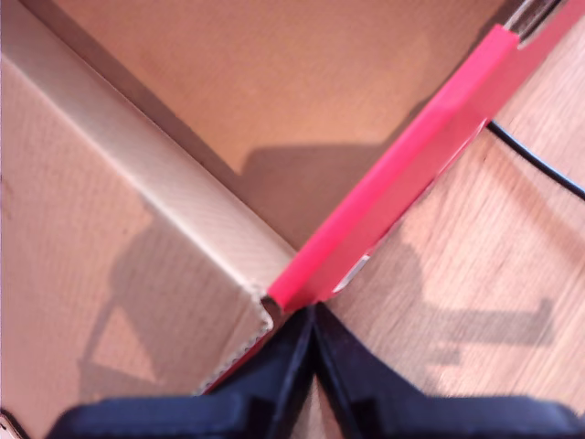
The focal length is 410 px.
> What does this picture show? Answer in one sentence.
A close-up of an open cardboard box with a red edge sits on a wood-grain surface, with a dark gripper at the bottom and a thin black cable at the right.
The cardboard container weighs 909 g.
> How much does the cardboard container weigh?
The cardboard container weighs 909 g.
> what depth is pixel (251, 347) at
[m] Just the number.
0.108
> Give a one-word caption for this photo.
Box
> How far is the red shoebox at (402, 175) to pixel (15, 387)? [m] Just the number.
0.201
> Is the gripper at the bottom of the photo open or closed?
It looks closed
